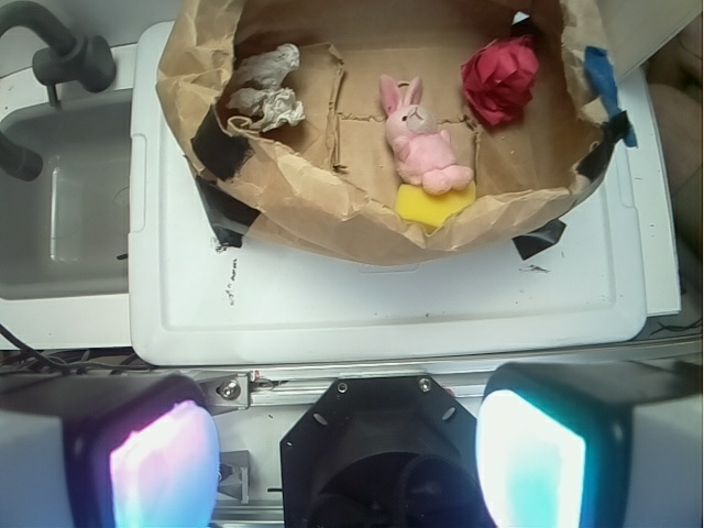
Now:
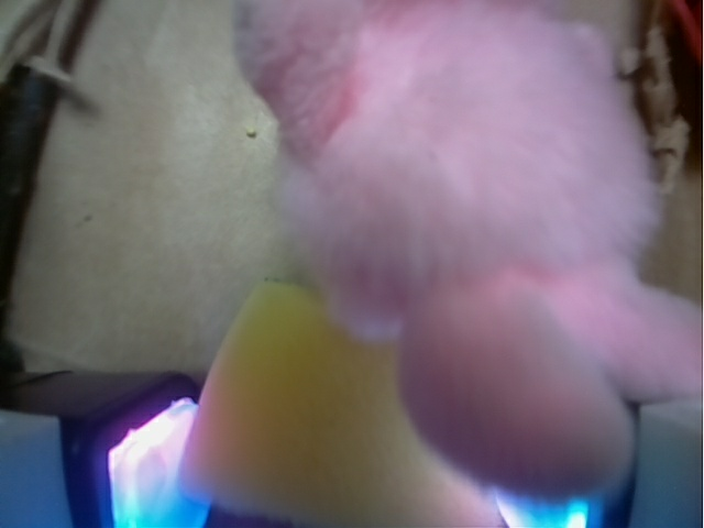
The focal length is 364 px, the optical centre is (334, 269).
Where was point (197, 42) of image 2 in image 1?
[363, 151]
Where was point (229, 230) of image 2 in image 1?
[384, 188]
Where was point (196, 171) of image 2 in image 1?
[373, 178]
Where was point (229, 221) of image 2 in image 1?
[383, 186]
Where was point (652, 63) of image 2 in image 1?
[468, 114]
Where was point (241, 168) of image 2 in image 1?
[382, 174]
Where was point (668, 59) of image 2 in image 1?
[472, 111]
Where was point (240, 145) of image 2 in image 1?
[380, 170]
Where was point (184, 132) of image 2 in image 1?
[367, 171]
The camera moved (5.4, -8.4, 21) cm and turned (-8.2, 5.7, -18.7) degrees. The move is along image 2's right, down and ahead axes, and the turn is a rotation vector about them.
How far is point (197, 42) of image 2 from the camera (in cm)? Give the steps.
In image 1: (363, 151)
Lens distortion: too large to triangulate
Estimated depth ≈ 6.1 cm
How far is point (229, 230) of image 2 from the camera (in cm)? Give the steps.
In image 1: (384, 188)
Lens distortion: small
Corrected for the turn = (384, 188) rotated by (8.2, -5.7, 18.7) degrees = (382, 149)
Parallax in x = 382 - 229 = 153 px
Pixels from centre = 382 - 334 = 48 px
Depth = (focal length · move right - pixels from centre · move ahead) / parallax = (364 · 5.4 - 48 · 21) / 153 = (1965.6 - 1008) / 153 = 957.6 / 153 = 6.3 cm
